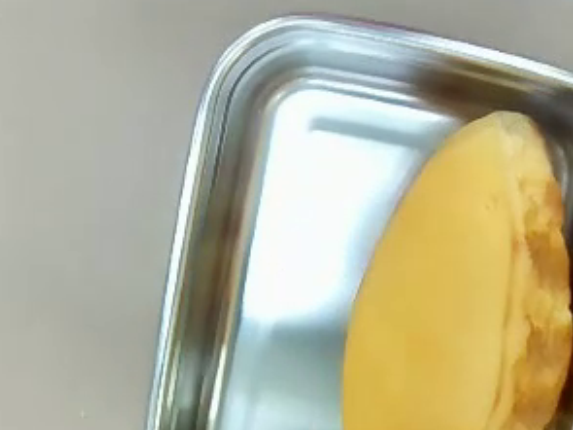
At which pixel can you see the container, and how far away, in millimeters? (224, 290), 241 millimetres
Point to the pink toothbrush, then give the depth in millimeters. I don't see the pink toothbrush anywhere in the frame.
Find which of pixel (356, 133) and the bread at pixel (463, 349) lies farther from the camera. pixel (356, 133)
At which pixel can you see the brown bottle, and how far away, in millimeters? This image doesn't seem to have a brown bottle in it.
